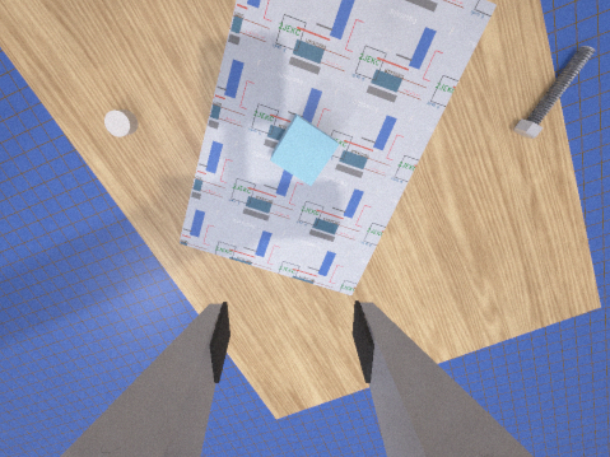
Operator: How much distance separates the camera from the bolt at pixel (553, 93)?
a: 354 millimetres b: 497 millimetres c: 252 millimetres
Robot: c
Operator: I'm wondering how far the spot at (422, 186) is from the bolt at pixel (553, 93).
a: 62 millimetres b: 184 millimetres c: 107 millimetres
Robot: c
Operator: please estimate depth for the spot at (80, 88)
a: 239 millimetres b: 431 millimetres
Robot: a
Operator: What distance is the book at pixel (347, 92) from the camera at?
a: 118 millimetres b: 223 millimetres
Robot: b
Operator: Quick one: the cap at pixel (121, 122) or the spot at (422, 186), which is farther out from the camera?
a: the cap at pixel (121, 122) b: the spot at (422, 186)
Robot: b
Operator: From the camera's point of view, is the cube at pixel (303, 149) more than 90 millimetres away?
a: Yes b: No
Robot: a
